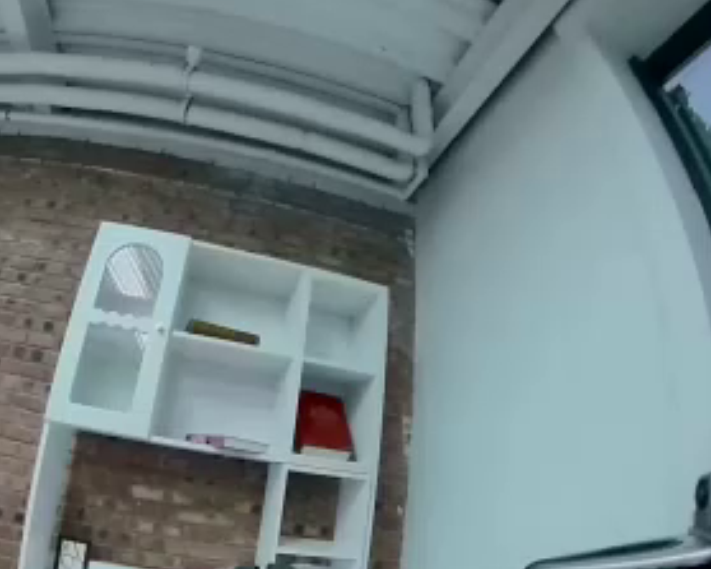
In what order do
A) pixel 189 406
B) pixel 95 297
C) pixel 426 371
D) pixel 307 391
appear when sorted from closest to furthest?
1. pixel 95 297
2. pixel 189 406
3. pixel 307 391
4. pixel 426 371

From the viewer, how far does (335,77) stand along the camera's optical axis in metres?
1.80

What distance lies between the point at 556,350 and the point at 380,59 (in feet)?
4.67

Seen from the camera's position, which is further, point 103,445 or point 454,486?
point 454,486

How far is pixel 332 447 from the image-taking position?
3.724ft

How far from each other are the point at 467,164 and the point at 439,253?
0.41 meters

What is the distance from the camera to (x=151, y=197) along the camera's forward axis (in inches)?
60.95

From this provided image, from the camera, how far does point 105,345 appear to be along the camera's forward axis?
0.95m

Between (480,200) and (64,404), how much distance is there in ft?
5.39

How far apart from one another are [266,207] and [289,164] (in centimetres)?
22.0

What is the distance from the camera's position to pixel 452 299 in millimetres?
1616

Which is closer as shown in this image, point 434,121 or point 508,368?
point 508,368

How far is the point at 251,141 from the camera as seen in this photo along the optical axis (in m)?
1.68

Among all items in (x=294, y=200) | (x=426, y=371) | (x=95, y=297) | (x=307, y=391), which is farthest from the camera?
(x=294, y=200)

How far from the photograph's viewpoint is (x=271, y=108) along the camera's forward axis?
1.45 metres

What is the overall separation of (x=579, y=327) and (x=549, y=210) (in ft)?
1.35

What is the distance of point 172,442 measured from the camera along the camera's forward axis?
0.90 m

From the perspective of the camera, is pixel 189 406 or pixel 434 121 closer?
pixel 189 406

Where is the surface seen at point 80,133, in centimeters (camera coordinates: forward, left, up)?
(152.2, 122.7, 77.5)

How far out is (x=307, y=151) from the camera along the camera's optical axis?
1.77m

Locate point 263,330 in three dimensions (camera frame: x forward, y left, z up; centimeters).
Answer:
(142.0, 34.3, -16.7)

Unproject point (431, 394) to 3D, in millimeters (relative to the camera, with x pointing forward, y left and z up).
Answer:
(1555, -324, -438)

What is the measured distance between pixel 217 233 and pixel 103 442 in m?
0.97
